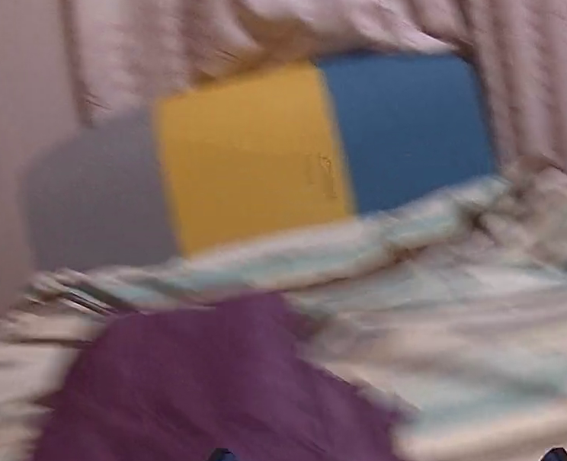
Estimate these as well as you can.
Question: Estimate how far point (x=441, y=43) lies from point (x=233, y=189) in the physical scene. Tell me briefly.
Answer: Around 0.641 meters, point to point.

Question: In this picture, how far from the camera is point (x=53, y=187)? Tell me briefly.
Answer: Somewhere near 1.042 meters.

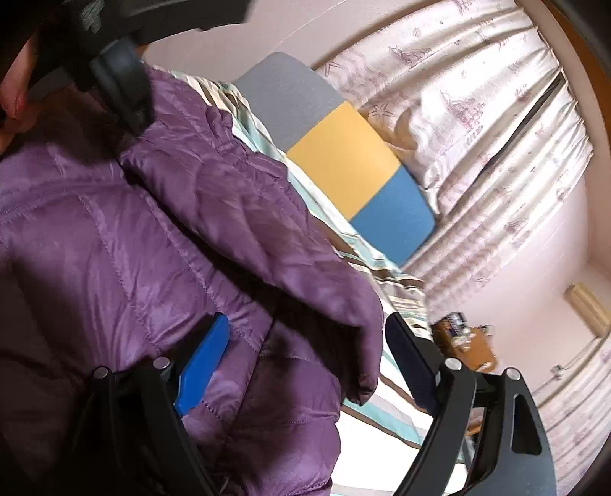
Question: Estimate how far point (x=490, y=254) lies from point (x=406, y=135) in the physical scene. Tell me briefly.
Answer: Around 0.863 meters, point to point.

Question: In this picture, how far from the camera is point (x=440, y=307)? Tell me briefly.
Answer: Somewhere near 1.272 meters.

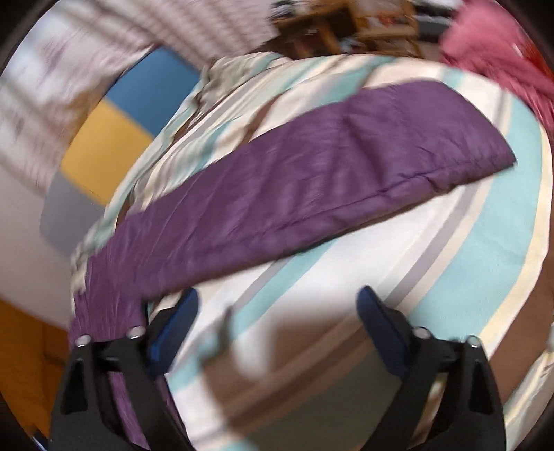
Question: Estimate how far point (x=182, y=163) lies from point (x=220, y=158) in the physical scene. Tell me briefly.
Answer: Around 0.088 meters, point to point.

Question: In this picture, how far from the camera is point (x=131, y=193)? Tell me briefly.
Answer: Somewhere near 0.420 meters.

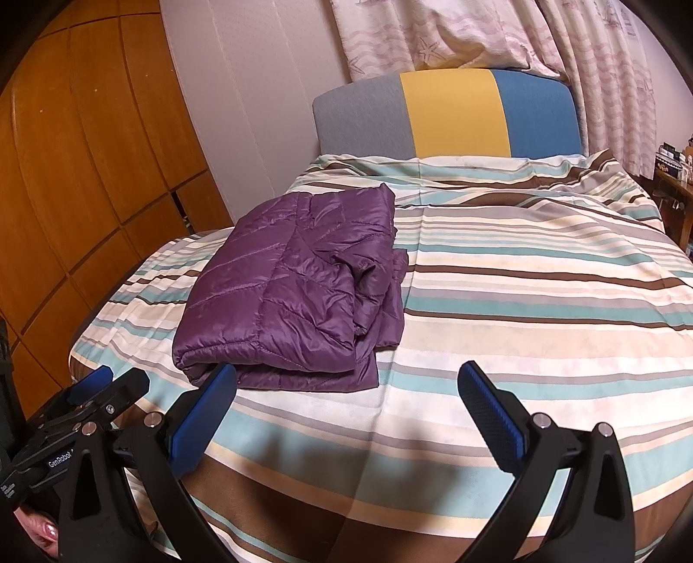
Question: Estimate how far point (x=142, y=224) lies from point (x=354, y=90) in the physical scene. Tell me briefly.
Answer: Around 1.245 meters, point to point.

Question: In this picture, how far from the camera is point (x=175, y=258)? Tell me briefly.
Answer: Somewhere near 0.639 meters.

